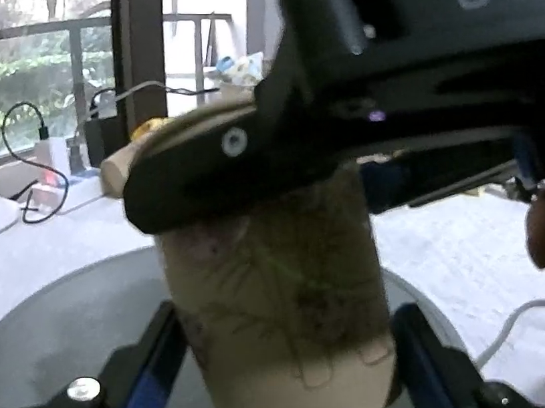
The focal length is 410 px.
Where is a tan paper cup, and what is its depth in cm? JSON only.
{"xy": [279, 290], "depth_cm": 9.0}
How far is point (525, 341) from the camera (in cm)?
22.1
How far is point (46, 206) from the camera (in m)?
0.44
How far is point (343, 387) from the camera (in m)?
0.09
